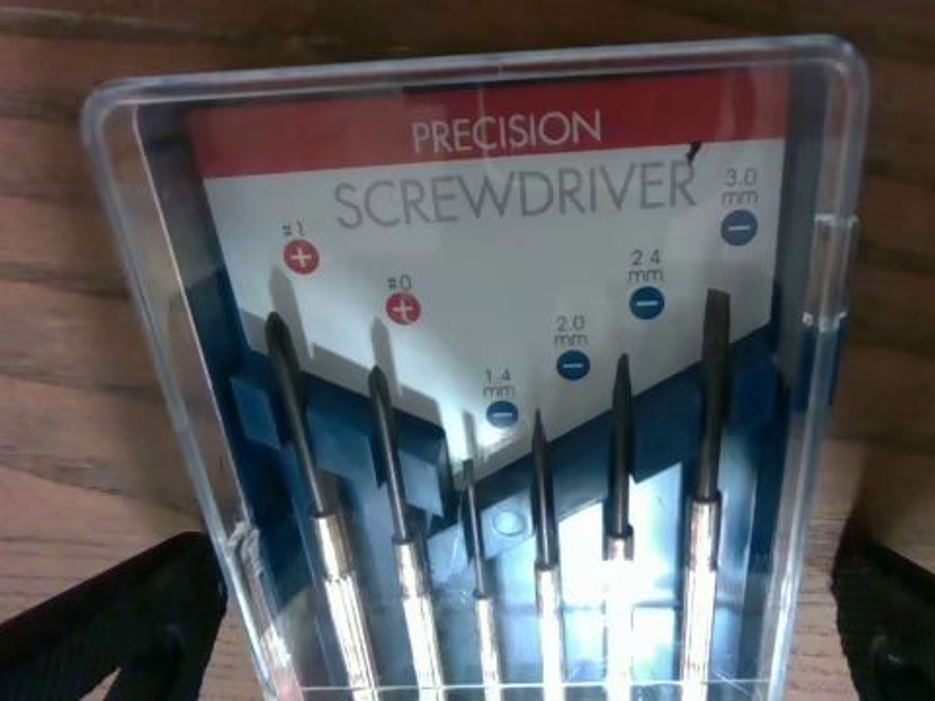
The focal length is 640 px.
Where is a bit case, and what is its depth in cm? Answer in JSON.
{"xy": [491, 259], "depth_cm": 7.5}
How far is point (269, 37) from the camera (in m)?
0.069
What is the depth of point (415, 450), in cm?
8.1
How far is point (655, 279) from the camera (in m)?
0.075
